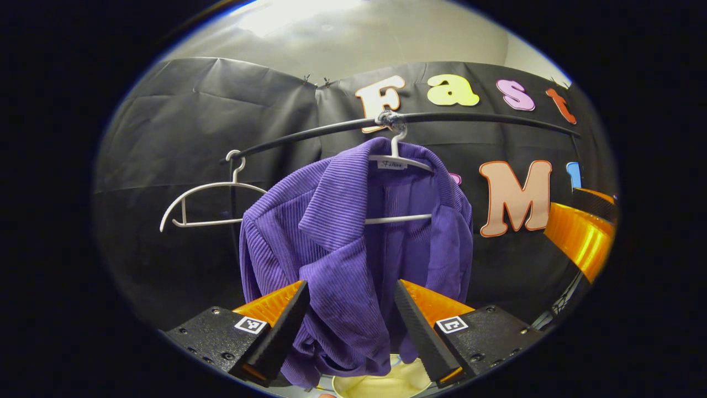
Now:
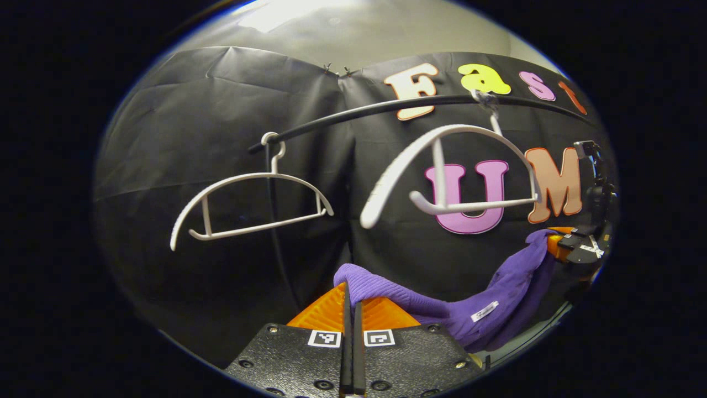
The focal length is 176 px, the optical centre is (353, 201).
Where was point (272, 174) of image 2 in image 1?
[233, 183]
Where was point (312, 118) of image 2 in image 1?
[281, 132]
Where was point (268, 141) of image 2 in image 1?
[231, 157]
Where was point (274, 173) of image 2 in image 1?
[234, 183]
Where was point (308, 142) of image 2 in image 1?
[276, 152]
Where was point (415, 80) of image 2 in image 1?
[382, 93]
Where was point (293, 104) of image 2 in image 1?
[266, 117]
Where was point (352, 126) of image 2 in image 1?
[322, 136]
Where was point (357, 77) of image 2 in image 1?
[334, 88]
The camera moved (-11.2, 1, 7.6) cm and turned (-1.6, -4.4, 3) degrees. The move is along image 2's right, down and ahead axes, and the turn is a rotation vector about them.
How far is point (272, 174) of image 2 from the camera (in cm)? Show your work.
In image 1: (233, 183)
Lens distortion: too large to triangulate
Estimated depth: about 27.0 cm
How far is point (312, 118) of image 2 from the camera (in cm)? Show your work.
In image 1: (281, 132)
Lens distortion: too large to triangulate
Estimated depth: about 59.1 cm
